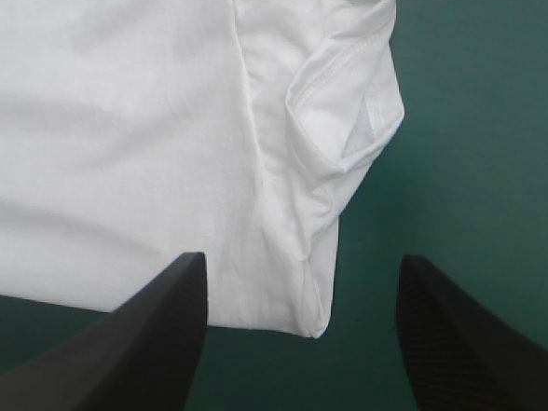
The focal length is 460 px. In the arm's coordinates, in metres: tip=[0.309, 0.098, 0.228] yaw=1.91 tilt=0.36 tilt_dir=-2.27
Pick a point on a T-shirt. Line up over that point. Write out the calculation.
T-shirt: at (208, 108)
Going straight down, the gripper lands at: (345, 208)
Error right in the image ≈ -0.079 m
Error up in the image ≈ 0.055 m
Image right, in the arm's axes = (cos(yaw), sin(yaw)) = (cos(1.91), sin(1.91)) = (-0.333, 0.943)
Image up, in the arm's axes = (-sin(yaw), cos(yaw)) = (-0.943, -0.333)
Move = error right · image right + error up · image up = -0.079 · (-0.333, 0.943) + 0.055 · (-0.943, -0.333) = (-0.026, -0.093) m
Target = tip + move = (0.309, 0.098) + (-0.026, -0.093) = (0.283, 0.005) m
Length of the move = √((-0.026)² + (-0.093)²) = 0.097 m
Lined up already (within 0.02 m)? 0.097 ≥ 0.02, so no
